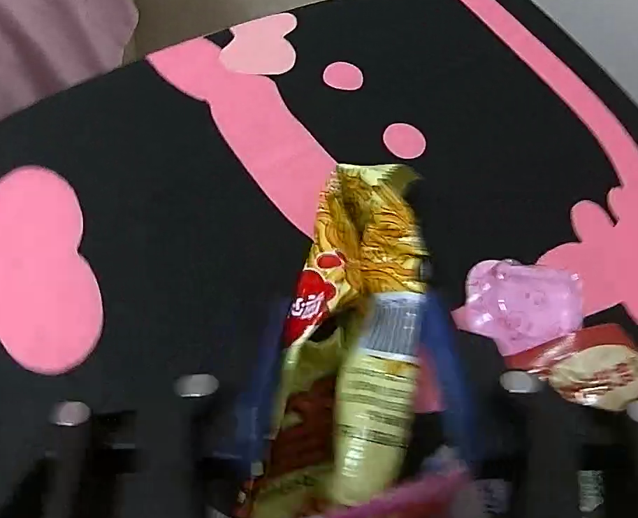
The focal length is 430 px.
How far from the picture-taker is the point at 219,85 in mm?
181

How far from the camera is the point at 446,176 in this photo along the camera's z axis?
170 millimetres

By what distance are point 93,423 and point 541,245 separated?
0.548ft

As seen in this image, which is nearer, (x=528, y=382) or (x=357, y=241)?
(x=528, y=382)

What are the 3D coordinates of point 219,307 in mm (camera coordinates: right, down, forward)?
(-34, 17, 143)

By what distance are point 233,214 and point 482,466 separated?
0.398 ft

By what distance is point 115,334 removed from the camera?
13.6 cm

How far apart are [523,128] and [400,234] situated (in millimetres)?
111

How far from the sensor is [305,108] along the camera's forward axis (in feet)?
0.587

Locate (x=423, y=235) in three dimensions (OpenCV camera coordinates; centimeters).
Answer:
(4.0, -0.9, 15.9)

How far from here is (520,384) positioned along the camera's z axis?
0.076 m

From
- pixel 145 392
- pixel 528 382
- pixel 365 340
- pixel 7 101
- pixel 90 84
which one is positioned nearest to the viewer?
pixel 528 382

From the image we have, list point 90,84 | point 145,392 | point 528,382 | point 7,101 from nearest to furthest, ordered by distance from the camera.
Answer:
point 528,382 → point 145,392 → point 90,84 → point 7,101

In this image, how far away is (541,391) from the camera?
0.074 metres

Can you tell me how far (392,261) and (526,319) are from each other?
6.8 centimetres

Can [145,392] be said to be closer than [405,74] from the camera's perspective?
Yes

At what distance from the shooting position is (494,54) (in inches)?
8.07

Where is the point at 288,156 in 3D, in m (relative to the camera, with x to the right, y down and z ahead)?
(-0.012, -0.041, 0.169)

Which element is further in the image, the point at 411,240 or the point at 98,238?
the point at 98,238

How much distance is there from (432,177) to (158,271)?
11.3 centimetres

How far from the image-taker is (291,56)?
19.1 centimetres

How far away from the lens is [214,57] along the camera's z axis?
0.187 metres

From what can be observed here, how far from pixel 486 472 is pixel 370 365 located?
4.2 cm
